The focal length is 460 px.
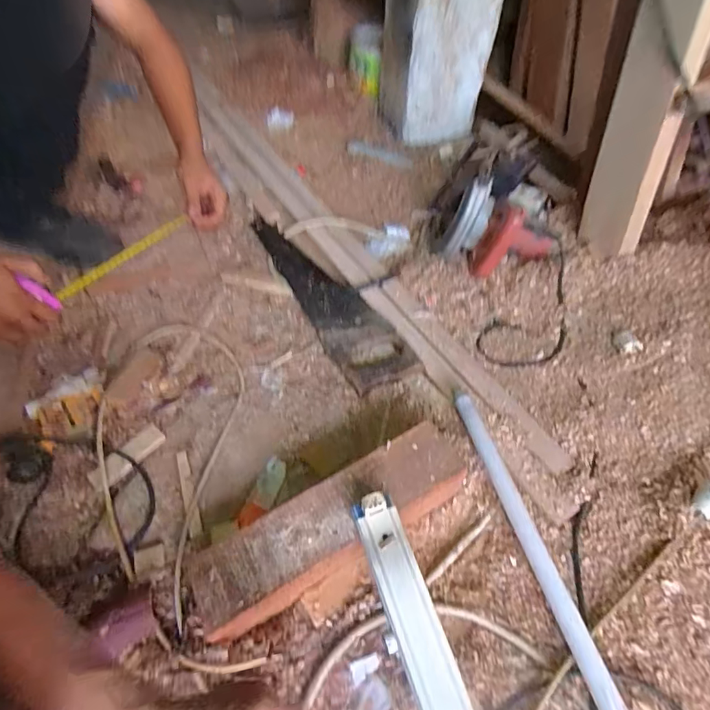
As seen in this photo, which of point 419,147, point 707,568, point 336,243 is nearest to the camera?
point 707,568

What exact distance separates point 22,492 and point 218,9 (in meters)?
2.41

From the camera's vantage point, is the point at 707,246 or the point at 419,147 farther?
the point at 419,147

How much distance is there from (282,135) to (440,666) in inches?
54.42

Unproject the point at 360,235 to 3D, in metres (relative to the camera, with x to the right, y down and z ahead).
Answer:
(0.012, -0.269, 1.047)

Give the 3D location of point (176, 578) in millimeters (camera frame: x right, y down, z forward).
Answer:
(-213, 266, 554)

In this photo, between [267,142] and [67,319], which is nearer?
[67,319]

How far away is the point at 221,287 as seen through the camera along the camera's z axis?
3.127 ft

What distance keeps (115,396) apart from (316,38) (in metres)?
1.39

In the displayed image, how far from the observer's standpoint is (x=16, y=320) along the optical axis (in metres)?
0.58

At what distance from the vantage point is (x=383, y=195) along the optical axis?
1166 mm

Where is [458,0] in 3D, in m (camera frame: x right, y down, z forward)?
(0.240, -0.821, 1.078)

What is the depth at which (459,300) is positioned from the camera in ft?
2.91

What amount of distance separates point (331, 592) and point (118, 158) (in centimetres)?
136.4

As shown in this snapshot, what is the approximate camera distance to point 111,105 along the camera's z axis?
1.39 meters

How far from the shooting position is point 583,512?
23.44 inches

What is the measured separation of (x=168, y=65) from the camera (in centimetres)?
81.1

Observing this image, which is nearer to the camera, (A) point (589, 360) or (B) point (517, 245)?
(A) point (589, 360)

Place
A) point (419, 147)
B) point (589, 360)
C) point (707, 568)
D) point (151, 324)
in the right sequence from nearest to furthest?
1. point (707, 568)
2. point (589, 360)
3. point (151, 324)
4. point (419, 147)

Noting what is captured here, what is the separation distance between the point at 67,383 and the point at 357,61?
4.357 ft

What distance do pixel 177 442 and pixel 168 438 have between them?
0.02 m

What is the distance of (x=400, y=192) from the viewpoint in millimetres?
1156

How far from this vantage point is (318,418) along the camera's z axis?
72.9 cm
